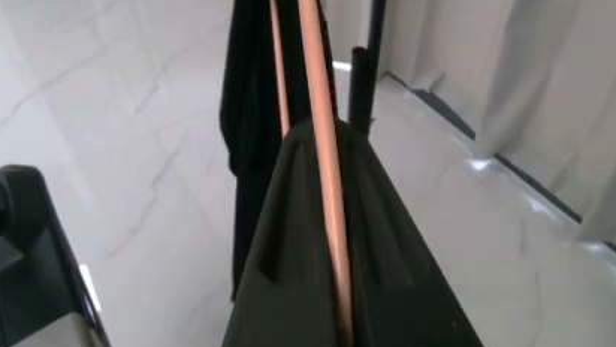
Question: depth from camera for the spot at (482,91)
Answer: about 1.61 meters

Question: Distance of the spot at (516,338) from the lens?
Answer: about 1.25 meters

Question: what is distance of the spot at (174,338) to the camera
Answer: about 1.24 meters

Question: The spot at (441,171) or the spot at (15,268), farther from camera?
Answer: the spot at (441,171)

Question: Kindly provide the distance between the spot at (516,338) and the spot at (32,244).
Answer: about 1.16 meters

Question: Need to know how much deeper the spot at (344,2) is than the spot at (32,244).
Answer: about 1.36 meters

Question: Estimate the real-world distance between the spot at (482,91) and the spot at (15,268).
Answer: about 1.49 meters

